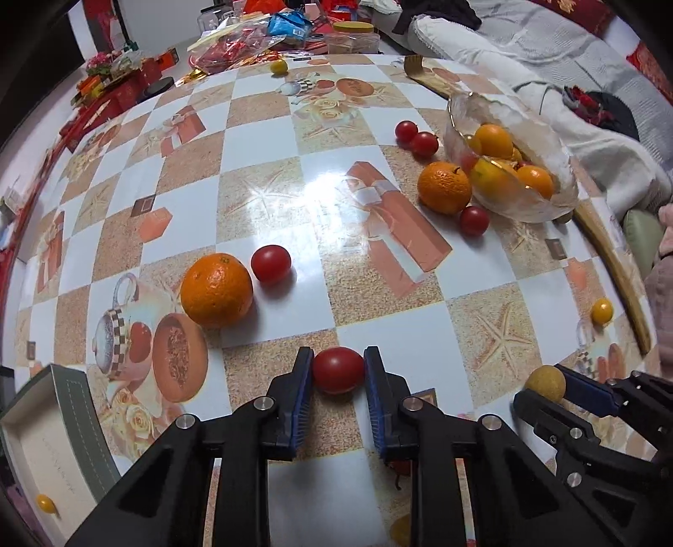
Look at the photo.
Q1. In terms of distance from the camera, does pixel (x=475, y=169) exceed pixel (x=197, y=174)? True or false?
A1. false

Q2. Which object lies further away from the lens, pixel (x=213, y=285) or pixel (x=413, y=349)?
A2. pixel (x=413, y=349)

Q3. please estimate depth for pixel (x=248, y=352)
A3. 12.9 cm

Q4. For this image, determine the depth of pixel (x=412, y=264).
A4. 14.8 cm

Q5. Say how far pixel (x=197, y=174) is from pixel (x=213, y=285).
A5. 12.6 cm

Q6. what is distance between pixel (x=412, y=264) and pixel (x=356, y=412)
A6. 8.8 cm

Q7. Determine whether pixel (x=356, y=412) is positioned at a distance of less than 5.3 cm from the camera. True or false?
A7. false

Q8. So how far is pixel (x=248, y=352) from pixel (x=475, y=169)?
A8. 17.5 cm

